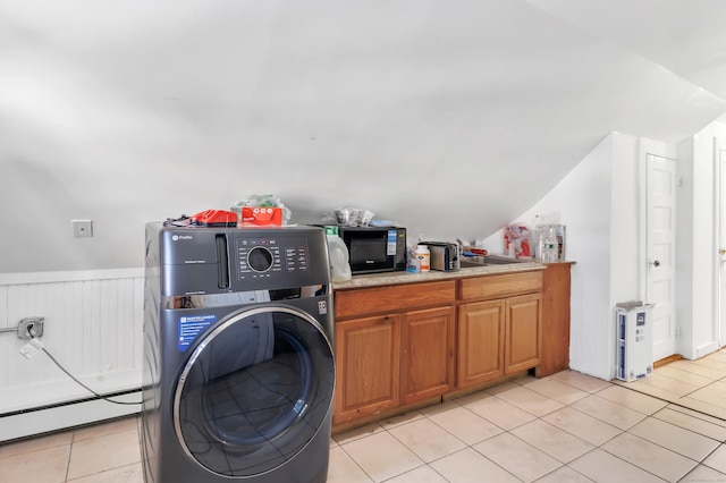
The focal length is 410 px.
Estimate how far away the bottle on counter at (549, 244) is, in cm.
303.9
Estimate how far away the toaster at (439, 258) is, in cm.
250.6
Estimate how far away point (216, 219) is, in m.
1.490
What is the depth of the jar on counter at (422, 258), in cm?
250.8
